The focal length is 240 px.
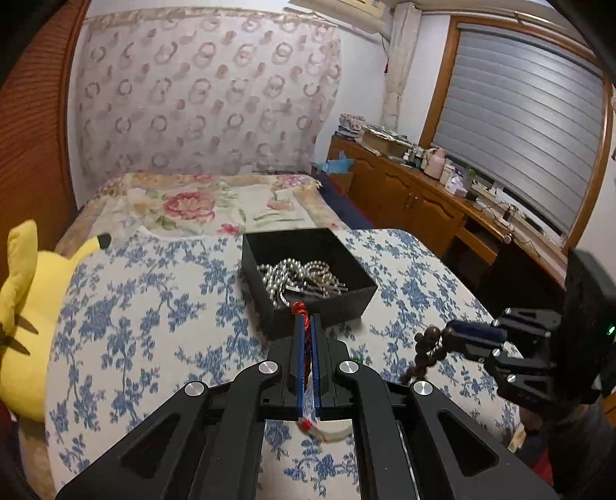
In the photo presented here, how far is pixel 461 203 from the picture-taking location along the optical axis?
3.832 feet

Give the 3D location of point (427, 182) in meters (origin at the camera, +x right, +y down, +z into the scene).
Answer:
(0.779, -0.516, 1.348)

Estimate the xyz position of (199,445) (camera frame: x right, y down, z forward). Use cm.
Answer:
(-3.2, 5.4, 4.9)

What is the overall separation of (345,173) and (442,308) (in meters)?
1.774

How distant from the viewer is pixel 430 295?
36.9cm

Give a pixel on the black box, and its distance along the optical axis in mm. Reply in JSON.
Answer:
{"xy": [308, 277], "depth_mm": 318}

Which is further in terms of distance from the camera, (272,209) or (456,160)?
(456,160)

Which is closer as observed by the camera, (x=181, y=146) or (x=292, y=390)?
(x=292, y=390)

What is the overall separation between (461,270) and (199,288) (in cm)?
178.1

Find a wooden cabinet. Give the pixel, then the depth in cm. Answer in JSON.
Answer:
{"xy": [415, 200], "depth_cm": 144.1}

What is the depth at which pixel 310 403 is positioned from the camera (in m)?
0.198

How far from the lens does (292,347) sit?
9.4 centimetres

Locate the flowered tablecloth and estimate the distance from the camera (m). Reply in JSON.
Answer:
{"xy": [146, 327], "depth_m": 0.214}

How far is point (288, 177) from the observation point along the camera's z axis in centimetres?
143.8

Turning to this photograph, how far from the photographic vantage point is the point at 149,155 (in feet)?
4.862

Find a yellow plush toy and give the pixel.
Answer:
[23, 308]

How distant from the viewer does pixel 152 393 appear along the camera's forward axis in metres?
0.161

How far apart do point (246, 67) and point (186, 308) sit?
200.7cm

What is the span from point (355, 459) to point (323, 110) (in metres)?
2.331

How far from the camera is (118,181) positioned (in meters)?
0.900

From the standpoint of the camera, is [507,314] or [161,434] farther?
[507,314]
